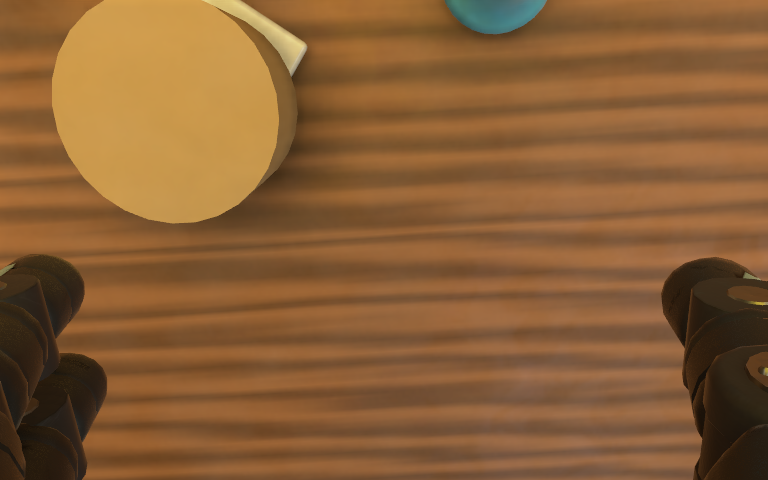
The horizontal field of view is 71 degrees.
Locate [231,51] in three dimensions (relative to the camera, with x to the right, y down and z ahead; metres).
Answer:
(-0.065, -0.080, 0.228)

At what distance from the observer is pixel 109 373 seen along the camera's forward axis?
1.122 ft

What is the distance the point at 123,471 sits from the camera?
363 millimetres

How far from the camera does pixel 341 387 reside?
1.141 ft

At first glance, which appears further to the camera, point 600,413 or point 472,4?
point 600,413

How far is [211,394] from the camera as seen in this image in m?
0.348

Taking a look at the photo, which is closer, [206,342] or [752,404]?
[752,404]

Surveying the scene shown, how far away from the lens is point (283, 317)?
0.333 m

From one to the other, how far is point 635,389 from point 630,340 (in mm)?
36

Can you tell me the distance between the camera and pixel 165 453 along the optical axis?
359 millimetres

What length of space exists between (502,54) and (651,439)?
273 mm

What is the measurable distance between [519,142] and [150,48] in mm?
195

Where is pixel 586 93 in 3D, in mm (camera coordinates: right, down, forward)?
(113, -82, 299)

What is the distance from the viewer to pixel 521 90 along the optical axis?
0.298 metres

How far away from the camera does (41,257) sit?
0.143 m

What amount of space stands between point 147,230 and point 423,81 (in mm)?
182

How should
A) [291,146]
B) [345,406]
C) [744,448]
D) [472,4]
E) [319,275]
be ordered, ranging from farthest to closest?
1. [345,406]
2. [319,275]
3. [291,146]
4. [472,4]
5. [744,448]

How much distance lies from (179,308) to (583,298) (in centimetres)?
25.1

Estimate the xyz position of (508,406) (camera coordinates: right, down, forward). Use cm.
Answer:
(8.2, 11.0, 35.4)

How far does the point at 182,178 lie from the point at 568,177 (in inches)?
8.30

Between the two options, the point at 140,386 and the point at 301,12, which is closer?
the point at 301,12

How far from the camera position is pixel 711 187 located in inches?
12.42

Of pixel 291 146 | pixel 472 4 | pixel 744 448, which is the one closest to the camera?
pixel 744 448
